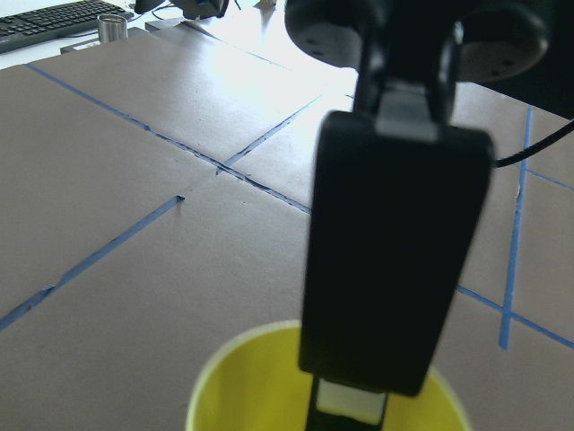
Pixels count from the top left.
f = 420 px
Q: Find the distance between pixel (112, 401) and the camera. I need it in cm. Tell me briefly.
A: 32.0cm from the camera.
Q: Straight-line distance, pixel (530, 310) to pixel (93, 365) (cm)? Tell me briefly.
A: Around 46.9cm, point to point.
Q: Of pixel (530, 310) and pixel (543, 24), which one is farther from the camera? Answer in a sentence.
A: The more distant is pixel (530, 310).
Q: How far does the camera sit from pixel (346, 57) (cm)? Tell me briefly.
A: Roughly 15.3cm.
Q: Which is the more faraway one, pixel (37, 336) or pixel (356, 319)? Tell me briefly.
A: pixel (37, 336)
Q: camera to pixel (93, 365) distance pls
I need it in cm. Answer in a sentence.
A: Pixel (93, 365) sits about 33.8cm away.
